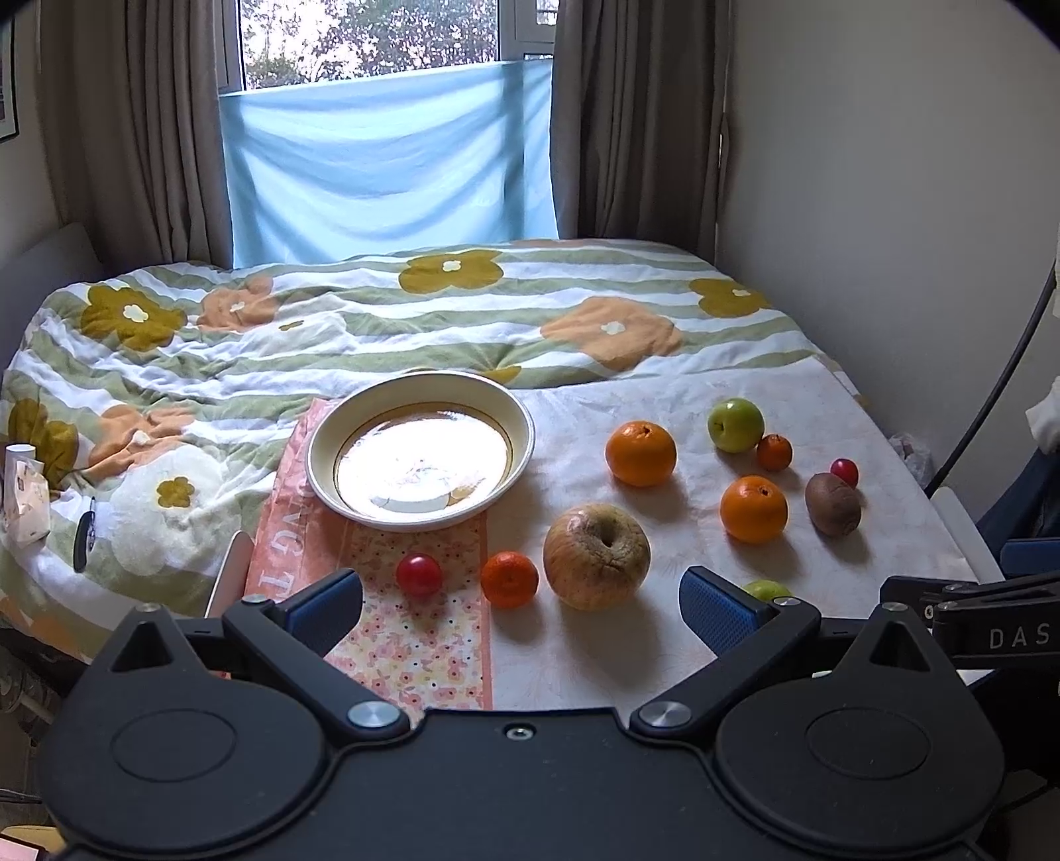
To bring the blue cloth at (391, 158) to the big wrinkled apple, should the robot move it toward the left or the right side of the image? Right.
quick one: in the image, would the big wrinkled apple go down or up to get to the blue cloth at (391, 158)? Up.
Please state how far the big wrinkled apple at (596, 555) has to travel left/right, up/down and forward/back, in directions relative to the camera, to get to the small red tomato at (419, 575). Left: 0.116 m / down: 0.021 m / forward: 0.034 m.
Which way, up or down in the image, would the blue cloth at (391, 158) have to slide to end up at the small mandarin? Down.
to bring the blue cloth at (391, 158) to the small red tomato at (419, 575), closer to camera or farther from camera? Closer.
